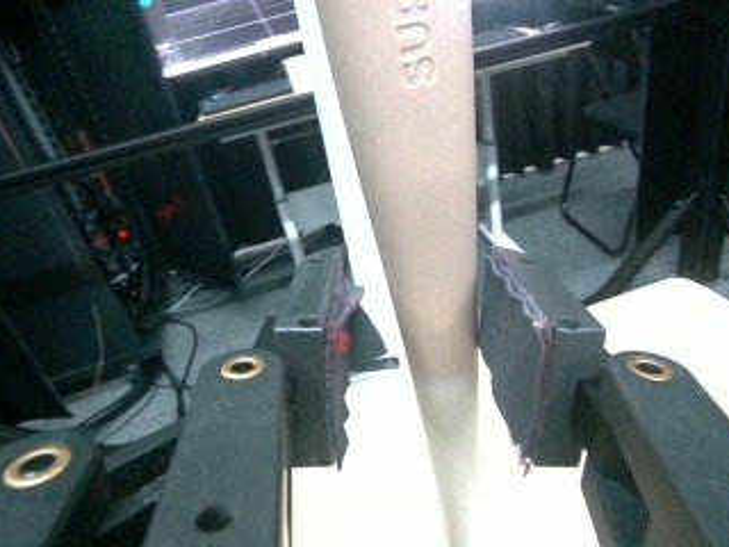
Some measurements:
Q: Distance of pixel (160, 354) relative to pixel (74, 283)? (in centimeters) Format: JSON
A: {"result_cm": 36}
Q: How far is pixel (661, 199) from where the picture was taken? (in centimeters) Format: JSON
A: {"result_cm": 142}
Q: In this picture, how far from the camera is pixel (19, 329)? (in centimeters) Format: JSON
A: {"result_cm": 145}
Q: distance from camera to pixel (160, 354)? (in centimeters) Format: JSON
A: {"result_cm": 163}
Q: Tell me the distance from the camera to pixel (46, 117). (in centimeters) Format: JSON
A: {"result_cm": 158}
Q: How far from the camera would you say pixel (78, 295) is? (in centimeters) Format: JSON
A: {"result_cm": 144}
